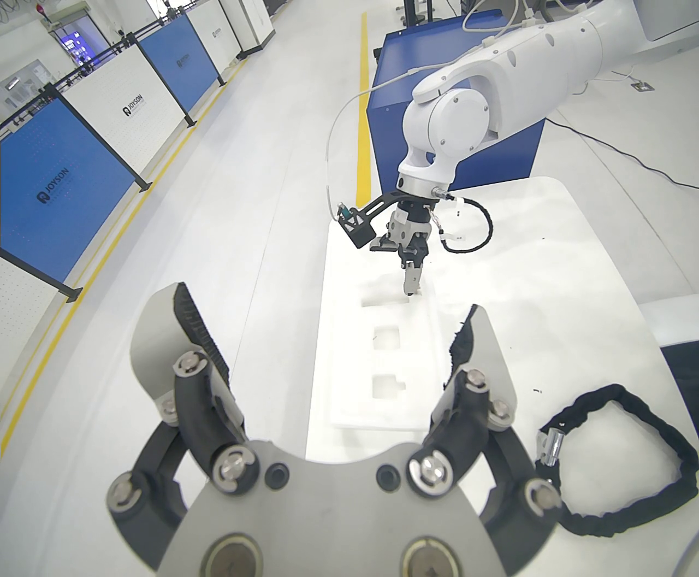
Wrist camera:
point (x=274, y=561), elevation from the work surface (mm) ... 432
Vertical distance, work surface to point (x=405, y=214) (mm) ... 217
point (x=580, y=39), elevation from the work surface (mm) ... 369
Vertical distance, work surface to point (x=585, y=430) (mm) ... 0
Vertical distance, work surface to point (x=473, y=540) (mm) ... 420
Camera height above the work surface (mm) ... 494
